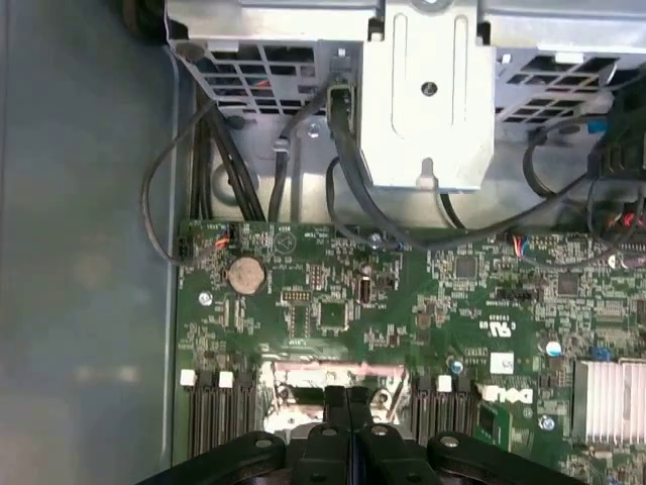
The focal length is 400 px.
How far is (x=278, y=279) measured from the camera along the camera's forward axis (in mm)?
226

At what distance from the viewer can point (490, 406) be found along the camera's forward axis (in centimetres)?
20.4

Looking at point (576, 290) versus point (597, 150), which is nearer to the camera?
point (597, 150)

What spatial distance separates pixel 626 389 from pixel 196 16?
0.276 m

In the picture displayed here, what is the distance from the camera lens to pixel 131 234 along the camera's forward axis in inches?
6.91

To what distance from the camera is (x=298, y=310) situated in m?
0.225

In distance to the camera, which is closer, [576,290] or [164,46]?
[164,46]

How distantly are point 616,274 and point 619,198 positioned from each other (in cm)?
4.3

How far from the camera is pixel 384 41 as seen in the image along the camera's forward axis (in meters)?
0.144

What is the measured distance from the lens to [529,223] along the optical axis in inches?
9.19

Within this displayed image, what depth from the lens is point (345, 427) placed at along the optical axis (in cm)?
11.8

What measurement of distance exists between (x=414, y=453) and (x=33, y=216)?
0.387ft

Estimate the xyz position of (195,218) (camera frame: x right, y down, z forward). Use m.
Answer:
(-0.074, -0.017, 0.236)

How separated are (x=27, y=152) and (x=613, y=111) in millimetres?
221

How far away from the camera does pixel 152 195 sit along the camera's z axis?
0.644 feet

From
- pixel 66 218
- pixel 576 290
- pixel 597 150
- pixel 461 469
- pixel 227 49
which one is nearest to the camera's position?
pixel 461 469

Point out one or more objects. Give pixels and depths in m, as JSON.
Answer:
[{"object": "motherboard", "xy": [323, 303], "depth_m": 0.225}]

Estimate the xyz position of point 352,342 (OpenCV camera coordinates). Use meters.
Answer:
(0.018, 0.053, 0.225)
